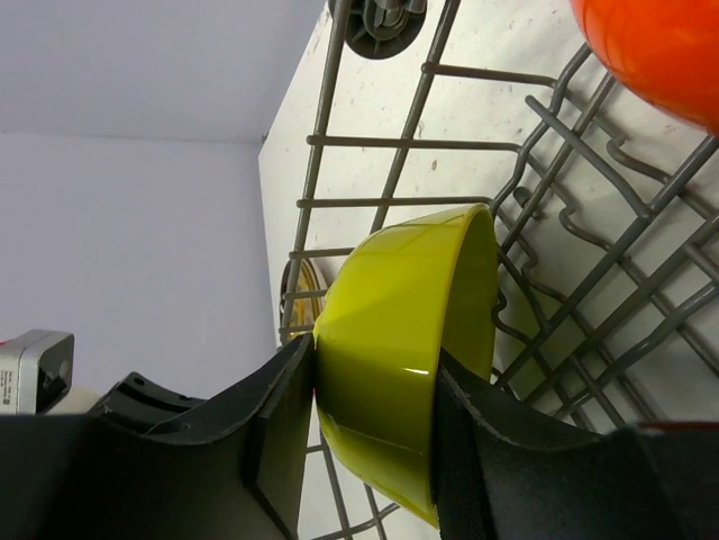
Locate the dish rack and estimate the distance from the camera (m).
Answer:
(371, 141), 0.164 m

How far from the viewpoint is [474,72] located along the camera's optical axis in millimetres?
154

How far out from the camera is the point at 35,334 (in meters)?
0.261

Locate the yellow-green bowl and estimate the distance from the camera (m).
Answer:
(393, 338), 0.110 m

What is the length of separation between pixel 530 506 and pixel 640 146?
13.1 centimetres

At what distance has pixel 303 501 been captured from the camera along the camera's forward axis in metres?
0.669

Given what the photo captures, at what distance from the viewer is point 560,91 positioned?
0.160 meters

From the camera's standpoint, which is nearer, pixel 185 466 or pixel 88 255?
pixel 185 466

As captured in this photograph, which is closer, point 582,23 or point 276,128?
point 582,23

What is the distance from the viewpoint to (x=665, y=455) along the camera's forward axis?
0.032 m

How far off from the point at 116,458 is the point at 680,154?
15.6 centimetres

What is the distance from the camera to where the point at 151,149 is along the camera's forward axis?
0.763 m

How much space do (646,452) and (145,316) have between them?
80.5 centimetres

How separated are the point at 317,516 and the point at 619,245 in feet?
1.922

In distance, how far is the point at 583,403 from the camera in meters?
0.167

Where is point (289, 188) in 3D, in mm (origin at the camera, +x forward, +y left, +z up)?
(590, 106, 118)

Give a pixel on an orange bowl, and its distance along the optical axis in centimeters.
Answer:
[663,45], 8.2 centimeters

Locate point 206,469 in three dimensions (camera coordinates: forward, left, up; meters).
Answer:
(0.053, 0.020, -0.023)

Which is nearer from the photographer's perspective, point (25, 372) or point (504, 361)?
point (504, 361)

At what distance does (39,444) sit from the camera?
0.107ft
